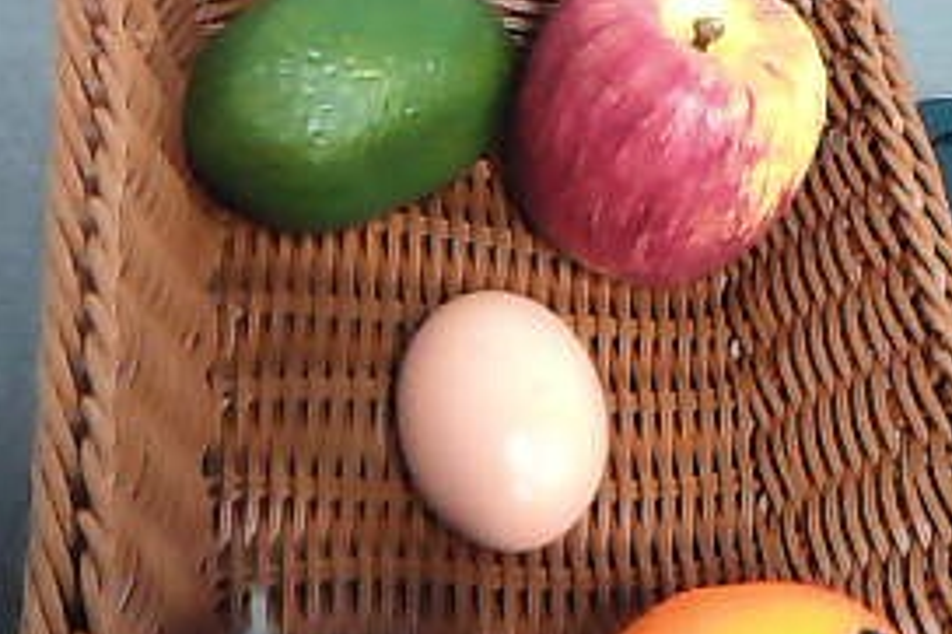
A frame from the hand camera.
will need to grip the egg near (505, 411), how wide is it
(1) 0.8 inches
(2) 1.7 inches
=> 2
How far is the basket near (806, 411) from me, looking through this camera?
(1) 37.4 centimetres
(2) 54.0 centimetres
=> 1
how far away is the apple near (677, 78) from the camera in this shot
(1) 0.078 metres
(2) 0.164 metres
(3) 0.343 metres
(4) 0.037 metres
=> 3
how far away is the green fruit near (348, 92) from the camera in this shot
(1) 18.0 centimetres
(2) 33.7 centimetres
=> 2
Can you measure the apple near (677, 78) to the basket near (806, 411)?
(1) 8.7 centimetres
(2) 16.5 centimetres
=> 1
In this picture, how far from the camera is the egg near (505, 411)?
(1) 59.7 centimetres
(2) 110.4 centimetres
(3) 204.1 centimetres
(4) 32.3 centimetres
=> 4
